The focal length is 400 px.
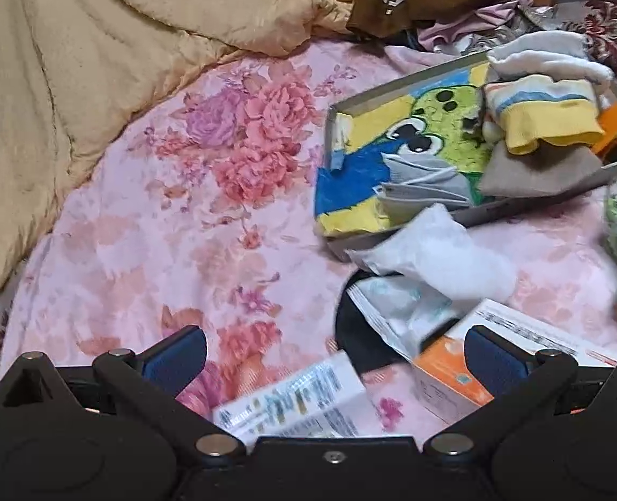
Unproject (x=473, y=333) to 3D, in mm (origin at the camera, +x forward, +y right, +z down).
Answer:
(132, 58, 30)

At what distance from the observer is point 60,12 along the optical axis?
678 mm

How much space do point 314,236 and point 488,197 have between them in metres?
0.193

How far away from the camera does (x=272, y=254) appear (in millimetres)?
446

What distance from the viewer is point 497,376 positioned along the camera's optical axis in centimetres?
11.1

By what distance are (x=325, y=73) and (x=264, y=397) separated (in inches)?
22.86

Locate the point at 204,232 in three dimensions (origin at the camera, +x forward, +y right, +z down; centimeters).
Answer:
(48.0, -12.7, -2.2)

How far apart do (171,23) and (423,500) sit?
2.985 feet

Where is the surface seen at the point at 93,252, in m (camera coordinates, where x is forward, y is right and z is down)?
(0.512, -0.305, 0.005)

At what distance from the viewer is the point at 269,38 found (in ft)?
2.171

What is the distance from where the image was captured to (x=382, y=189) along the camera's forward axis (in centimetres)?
37.8

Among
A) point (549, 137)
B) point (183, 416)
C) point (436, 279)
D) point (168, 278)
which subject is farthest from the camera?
point (168, 278)

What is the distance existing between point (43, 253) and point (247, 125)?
0.403 m

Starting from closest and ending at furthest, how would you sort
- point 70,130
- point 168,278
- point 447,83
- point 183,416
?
point 183,416
point 168,278
point 447,83
point 70,130

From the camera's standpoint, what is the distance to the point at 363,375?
28.7 centimetres

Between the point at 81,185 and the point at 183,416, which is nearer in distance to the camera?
the point at 183,416

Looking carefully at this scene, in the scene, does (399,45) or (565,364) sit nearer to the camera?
(565,364)

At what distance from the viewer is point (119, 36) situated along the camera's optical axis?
0.719 m

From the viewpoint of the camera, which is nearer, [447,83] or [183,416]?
[183,416]

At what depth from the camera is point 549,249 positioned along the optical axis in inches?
11.25

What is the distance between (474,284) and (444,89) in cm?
33.5

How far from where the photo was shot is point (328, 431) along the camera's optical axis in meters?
0.242

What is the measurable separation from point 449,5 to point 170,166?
0.526m
